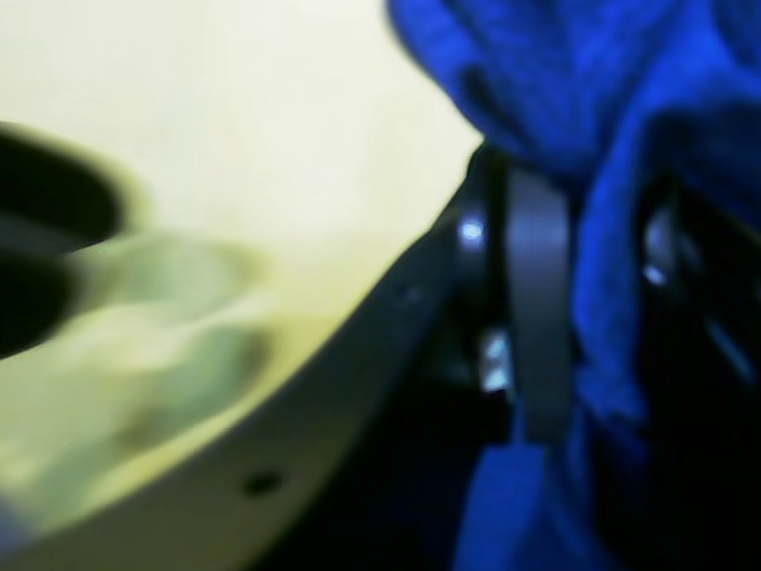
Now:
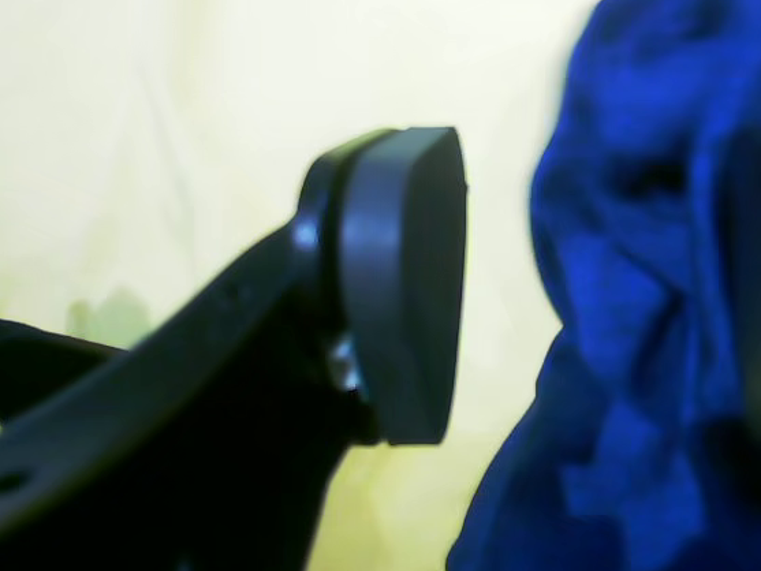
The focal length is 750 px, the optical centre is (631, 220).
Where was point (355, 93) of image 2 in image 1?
[368, 25]
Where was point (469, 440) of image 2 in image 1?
hidden
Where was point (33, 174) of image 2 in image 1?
[44, 89]
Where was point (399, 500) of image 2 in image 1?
hidden
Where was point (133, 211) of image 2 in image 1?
[140, 128]
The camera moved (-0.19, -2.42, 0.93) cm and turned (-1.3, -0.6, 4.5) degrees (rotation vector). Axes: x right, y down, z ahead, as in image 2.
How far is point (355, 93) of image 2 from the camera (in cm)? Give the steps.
In image 1: (368, 25)
Lens distortion: small
Without the rotation = (368, 25) rotated by (1.3, 0.6, -4.5) degrees = (360, 29)
Parallax in y = 29 − 93 = -64 px
Pixels from centre = 29 − 220 = -191 px
Depth = (focal length × move down − pixels from centre × move ahead) ÷ parallax = (750 × (-2.42) − (-191) × 0.93) ÷ (-64) = (-1815 − (-177.63)) ÷ (-64) = -1637.37 ÷ (-64) = 25.6 cm
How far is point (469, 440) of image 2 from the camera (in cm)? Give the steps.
In image 1: hidden, so can't triangulate
Estimated depth ≈ 21.5 cm
